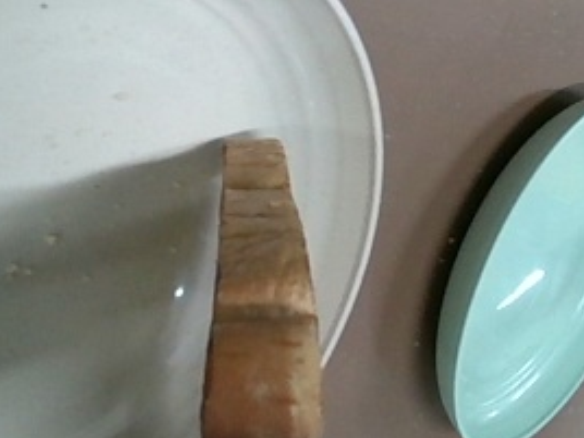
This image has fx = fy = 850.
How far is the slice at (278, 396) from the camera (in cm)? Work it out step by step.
Physical size ≈ 1.7 cm
Edge pixels: (203, 396), (321, 396)
Size in pixels = 321 − 203 = 118 px
Distance = focal length × physical size / size in pixels = 850 × 1.7 / 118 = 12.2 cm
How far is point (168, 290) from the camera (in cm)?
24.7
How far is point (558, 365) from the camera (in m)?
0.499
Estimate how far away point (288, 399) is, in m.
0.121
